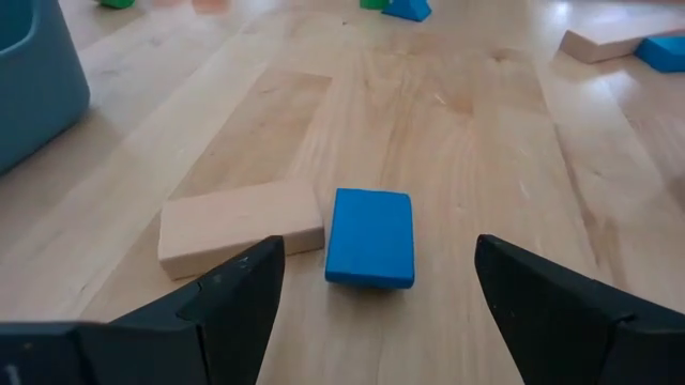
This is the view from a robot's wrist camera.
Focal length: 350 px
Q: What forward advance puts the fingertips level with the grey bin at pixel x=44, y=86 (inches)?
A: 3.0
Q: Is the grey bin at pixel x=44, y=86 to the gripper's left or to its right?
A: left
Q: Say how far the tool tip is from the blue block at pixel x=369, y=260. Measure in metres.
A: 0.006
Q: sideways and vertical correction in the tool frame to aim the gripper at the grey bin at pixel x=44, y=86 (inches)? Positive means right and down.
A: (-6.1, -1.9)
